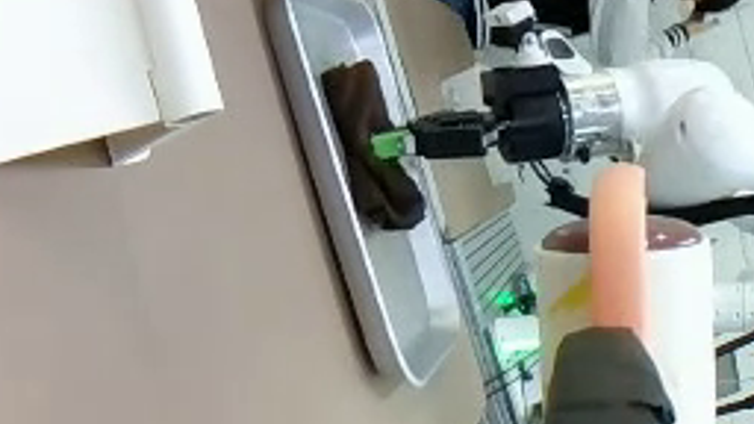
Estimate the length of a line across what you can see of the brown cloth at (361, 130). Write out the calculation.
Physical size ≈ 15.4 cm
Edge pixels: (339, 69), (398, 229)
Apparent size = √((398 − 339)² + (229 − 69)²) = 171 px
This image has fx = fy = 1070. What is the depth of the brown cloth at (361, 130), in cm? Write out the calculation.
Distance = focal length × physical size ÷ apparent size = 1070 × 15.4 ÷ 171 = 96.4 cm
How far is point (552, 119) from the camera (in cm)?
92.8
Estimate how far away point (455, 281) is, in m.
1.23
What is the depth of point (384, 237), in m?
0.98
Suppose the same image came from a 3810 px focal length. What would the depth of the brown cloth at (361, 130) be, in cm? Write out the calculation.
Distance = focal length × physical size ÷ apparent size = 3810 × 15.4 ÷ 171 = 343.1 cm
